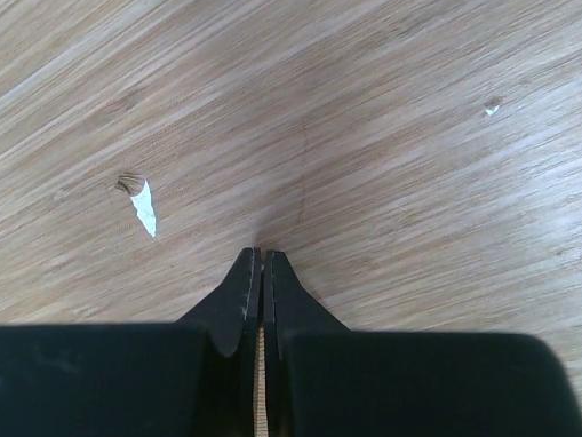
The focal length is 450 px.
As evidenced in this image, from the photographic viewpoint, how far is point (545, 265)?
13.4 centimetres

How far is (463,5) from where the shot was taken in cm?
11.8

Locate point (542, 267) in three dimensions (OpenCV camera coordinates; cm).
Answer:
(7.4, 1.4, 13.4)

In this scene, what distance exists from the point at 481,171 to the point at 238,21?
8.4 cm

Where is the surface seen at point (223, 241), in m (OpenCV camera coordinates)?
(-0.024, 0.008, 0.155)

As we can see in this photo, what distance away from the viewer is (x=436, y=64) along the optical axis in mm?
124

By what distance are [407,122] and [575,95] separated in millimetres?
43

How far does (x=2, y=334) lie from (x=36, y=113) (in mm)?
149

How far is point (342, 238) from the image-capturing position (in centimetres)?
14.5

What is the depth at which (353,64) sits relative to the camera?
0.421ft

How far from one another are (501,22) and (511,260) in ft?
0.220

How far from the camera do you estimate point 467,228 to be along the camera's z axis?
13.5 cm

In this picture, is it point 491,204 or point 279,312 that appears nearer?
point 279,312

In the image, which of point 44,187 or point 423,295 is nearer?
point 423,295

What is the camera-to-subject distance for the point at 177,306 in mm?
168

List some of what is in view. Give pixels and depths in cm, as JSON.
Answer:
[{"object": "small white scrap", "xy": [144, 209], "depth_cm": 15.8}]

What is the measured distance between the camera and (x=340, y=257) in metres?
0.147
